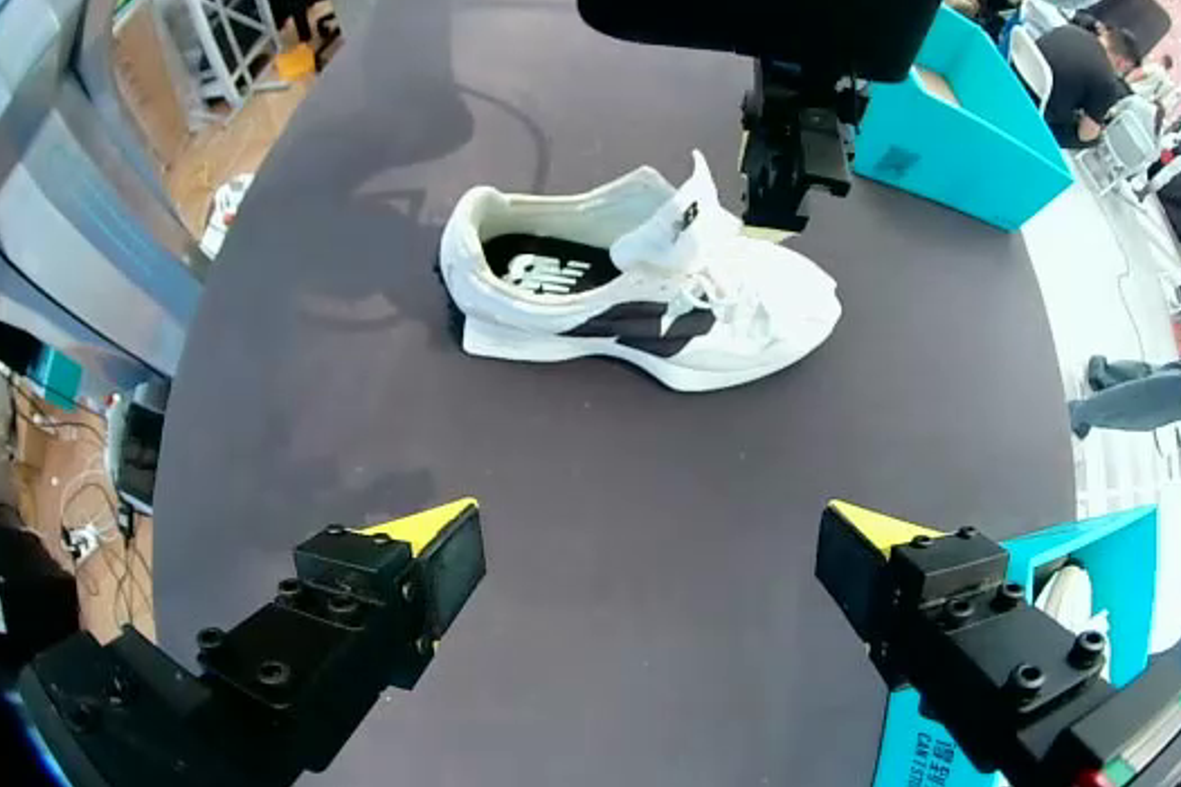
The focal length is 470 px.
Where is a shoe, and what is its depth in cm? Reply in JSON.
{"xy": [637, 273], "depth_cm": 26.9}
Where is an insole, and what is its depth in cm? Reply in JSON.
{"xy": [543, 266], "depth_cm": 31.8}
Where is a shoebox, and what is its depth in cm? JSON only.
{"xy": [952, 133], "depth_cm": 39.5}
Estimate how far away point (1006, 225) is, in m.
0.515
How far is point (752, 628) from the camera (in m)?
0.291
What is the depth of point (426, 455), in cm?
29.3
